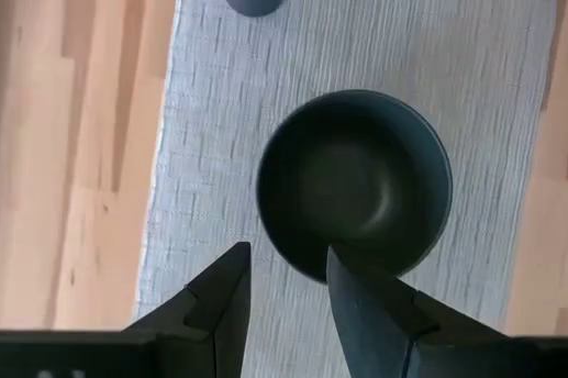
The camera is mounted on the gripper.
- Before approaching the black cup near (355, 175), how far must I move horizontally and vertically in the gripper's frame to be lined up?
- 7.3 centimeters right, 3.4 centimeters down
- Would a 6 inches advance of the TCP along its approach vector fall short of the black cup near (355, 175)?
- Yes
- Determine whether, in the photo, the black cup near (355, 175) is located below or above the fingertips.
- Above
